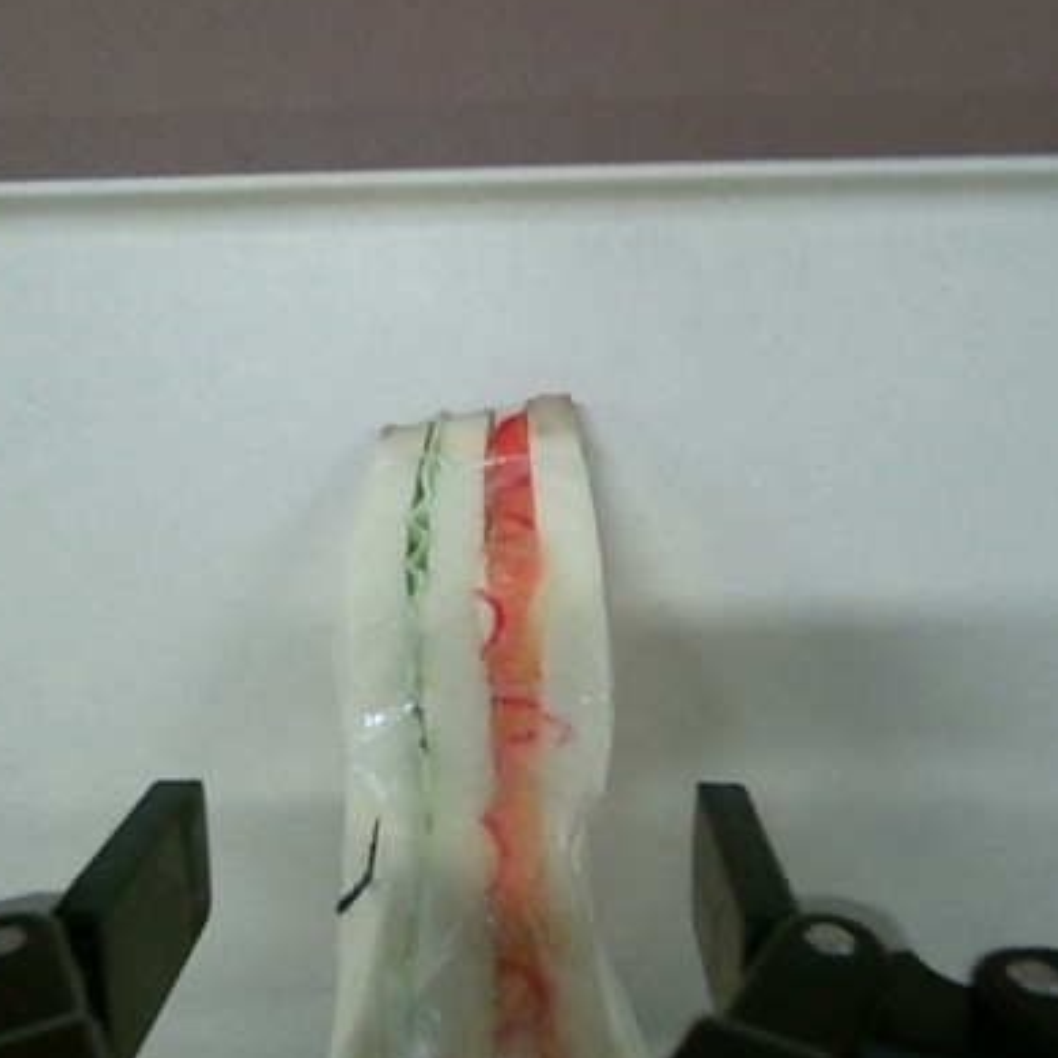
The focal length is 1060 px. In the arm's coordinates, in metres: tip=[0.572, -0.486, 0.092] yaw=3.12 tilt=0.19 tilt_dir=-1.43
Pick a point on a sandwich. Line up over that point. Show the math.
Sandwich: at (480, 765)
Where the gripper would land: (474, 764)
Offset right in the picture ≈ 0.001 m
Offset up in the picture ≈ -0.001 m
Picture right, in the arm's axes = (cos(yaw), sin(yaw)) = (cos(3.12), sin(3.12)) = (-1.000, 0.022)
Picture up, in the arm's axes = (-sin(yaw), cos(yaw)) = (-0.022, -1.000)
Move = offset right * picture right + offset up * picture up = 0.001 * (-1.000, 0.022) + (-0.001) * (-0.022, -1.000) = (-0.001, 0.001) m
New position = tip + move = (0.572, -0.486) + (-0.001, 0.001) = (0.571, -0.485) m
Length of the move = sqrt((-0.001)^2 + 0.001^2) = 0.001 m
Lined up before the move (within 0.02 m)? 0.001 < 0.02, so yes
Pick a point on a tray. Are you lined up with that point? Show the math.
Tray: at (1018, 520)
Where the gripper would land: (474, 764)
Offset right in the picture ≈ 0.123 m
Offset up in the picture ≈ 0.043 m
Picture right, in the arm's axes = (cos(yaw), sin(yaw)) = (cos(3.12), sin(3.12)) = (-1.000, 0.022)
Picture up, in the arm's axes = (-sin(yaw), cos(yaw)) = (-0.022, -1.000)
Move = offset right * picture right + offset up * picture up = 0.123 * (-1.000, 0.022) + 0.043 * (-0.022, -1.000) = (-0.124, -0.040) m
New position = tip + move = (0.572, -0.486) + (-0.124, -0.040) = (0.448, -0.526) m
Length of the move = sqrt((-0.124)^2 + (-0.040)^2) = 0.130 m
Lined up (within 0.02 m)? 0.130 >= 0.02, so no
